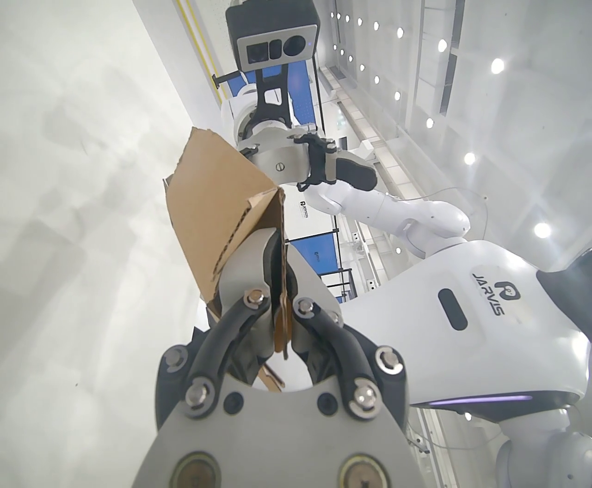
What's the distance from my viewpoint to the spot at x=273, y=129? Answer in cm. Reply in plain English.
In camera coordinates, the spot at x=273, y=129 has a depth of 22.4 centimeters.
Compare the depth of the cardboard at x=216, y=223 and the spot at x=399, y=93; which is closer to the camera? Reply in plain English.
Of the two, the cardboard at x=216, y=223 and the spot at x=399, y=93, the one nearest the camera is the cardboard at x=216, y=223.
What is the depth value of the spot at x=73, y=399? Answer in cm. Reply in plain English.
Relative to the camera, the spot at x=73, y=399 sits at a depth of 19.1 centimeters.
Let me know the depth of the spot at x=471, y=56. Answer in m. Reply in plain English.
The estimated depth of the spot at x=471, y=56 from the camera is 3.084 meters.
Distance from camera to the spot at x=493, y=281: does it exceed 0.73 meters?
no
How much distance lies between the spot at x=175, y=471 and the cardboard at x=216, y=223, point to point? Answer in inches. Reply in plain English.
The distance of the spot at x=175, y=471 from the cardboard at x=216, y=223 is about 3.6 inches.
